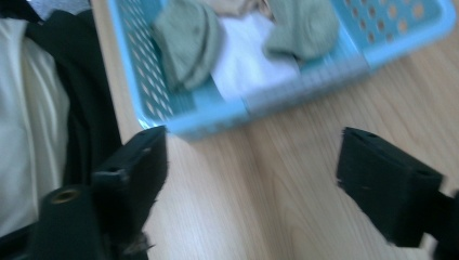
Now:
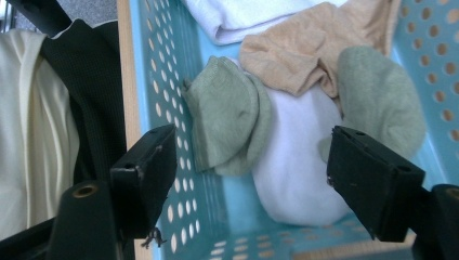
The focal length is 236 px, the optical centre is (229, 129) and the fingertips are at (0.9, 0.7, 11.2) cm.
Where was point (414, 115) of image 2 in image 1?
[325, 9]
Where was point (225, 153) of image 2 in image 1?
[188, 63]
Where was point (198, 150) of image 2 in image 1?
[168, 72]
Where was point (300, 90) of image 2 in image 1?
[242, 12]
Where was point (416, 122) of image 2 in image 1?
[328, 15]
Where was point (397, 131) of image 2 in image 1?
[316, 24]
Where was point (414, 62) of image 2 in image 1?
out of view
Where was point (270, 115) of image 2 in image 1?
[218, 29]
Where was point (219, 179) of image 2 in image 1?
[189, 95]
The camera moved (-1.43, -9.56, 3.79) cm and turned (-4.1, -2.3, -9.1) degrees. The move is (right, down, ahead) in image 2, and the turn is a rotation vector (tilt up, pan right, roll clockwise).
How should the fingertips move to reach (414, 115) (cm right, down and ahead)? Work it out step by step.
Same point in image 1: (325, 9)
Lens distortion: small
Corrected for the turn = (325, 9) rotated by (4.1, 2.3, 9.1) degrees = (361, 3)
Parallax in y = 3 - 115 = -112 px
Pixels from centre = 3 - 129 = -126 px
Depth = (focal length * move down - pixels from centre * move ahead) / parallax = (236 * (-9.56) - (-126) * 3.79) / (-112) = (-2256.16 - (-477.54)) / (-112) = -1778.62 / (-112) = 15.9 cm
Right of the camera = (x - centre x) * depth / focal length = (414 - 229) * 15.9 / 236 = 12.5 cm
Down from the camera = (y - centre y) * depth / focal length = (115 - 129) * 15.9 / 236 = -0.9 cm
From the fingertips = (right, down, depth) - fingertips = (12.5, -0.9, 15.9) - (0.9, 0.7, 11.2) = (11.6, -1.6, 4.7) cm
Would the fingertips close on that exact spot? no
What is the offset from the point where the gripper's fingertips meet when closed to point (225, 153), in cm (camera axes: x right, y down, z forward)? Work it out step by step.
Same point in image 1: (188, 63)
Lens distortion: small
Corrected for the turn = (188, 63) rotated by (4.1, 2.3, 9.1) degrees = (209, 40)
Parallax in y = 40 - 153 = -113 px
Pixels from centre = 40 - 129 = -89 px
Depth = (focal length * move down - pixels from centre * move ahead) / parallax = (236 * (-9.56) - (-89) * 3.79) / (-113) = (-2256.16 - (-337.31)) / (-113) = -1918.85 / (-113) = 17.0 cm
Right of the camera = (x - centre x) * depth / focal length = (225 - 229) * 17.0 / 236 = -0.3 cm
Down from the camera = (y - centre y) * depth / focal length = (153 - 129) * 17.0 / 236 = 1.7 cm
From the fingertips = (right, down, depth) - fingertips = (-0.3, 1.7, 17.0) - (0.9, 0.7, 11.2) = (-1.2, 1.0, 5.8) cm
Would the fingertips close on that exact spot? no
